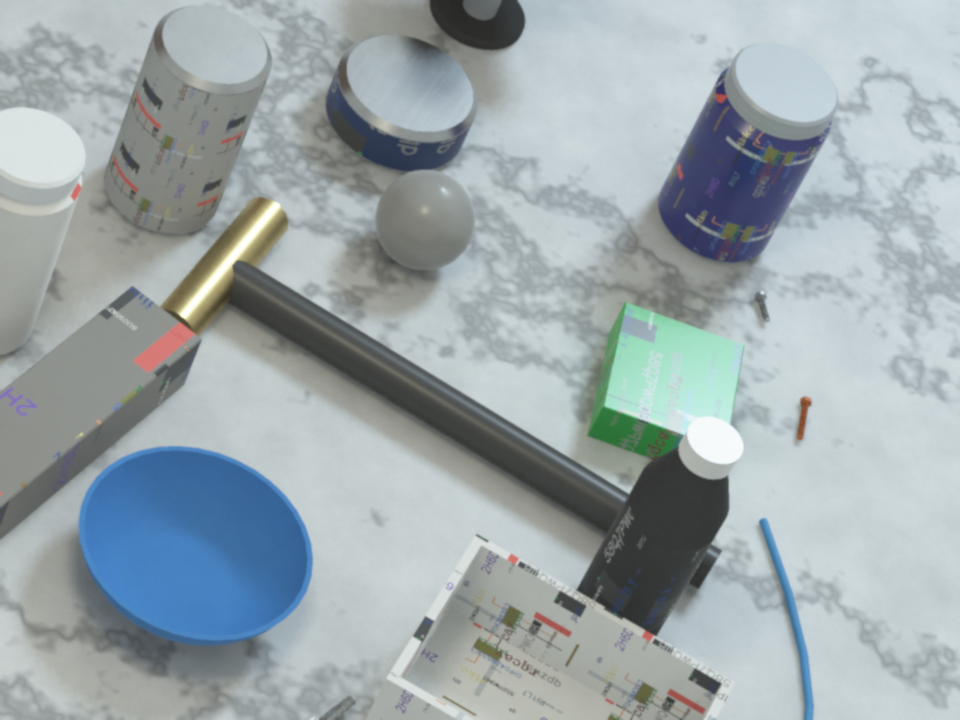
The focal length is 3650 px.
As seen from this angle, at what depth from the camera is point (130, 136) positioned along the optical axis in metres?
1.993

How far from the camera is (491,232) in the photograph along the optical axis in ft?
6.930

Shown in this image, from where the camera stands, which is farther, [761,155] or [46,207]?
[761,155]

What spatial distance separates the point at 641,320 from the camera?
6.775ft

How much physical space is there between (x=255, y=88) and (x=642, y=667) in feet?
1.225

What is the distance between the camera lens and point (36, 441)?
1855mm

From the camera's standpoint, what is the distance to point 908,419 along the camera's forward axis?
2120 millimetres

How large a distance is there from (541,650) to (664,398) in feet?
0.629

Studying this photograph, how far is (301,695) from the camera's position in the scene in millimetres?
1855

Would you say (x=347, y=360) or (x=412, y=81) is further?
(x=412, y=81)

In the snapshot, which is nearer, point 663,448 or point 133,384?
point 133,384

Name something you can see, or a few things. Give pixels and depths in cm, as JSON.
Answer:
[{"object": "bowl", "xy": [194, 545], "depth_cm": 189.0}, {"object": "bolt", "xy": [803, 416], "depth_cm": 208.8}]

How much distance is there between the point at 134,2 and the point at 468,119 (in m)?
0.210

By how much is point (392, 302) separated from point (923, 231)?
36.9 cm

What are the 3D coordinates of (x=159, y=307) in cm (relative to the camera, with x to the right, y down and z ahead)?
(-17.0, -2.8, 194.0)

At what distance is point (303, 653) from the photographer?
1873 mm

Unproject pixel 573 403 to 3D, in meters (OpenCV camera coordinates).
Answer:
(0.052, 0.024, 2.045)

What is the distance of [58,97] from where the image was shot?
207.3 centimetres
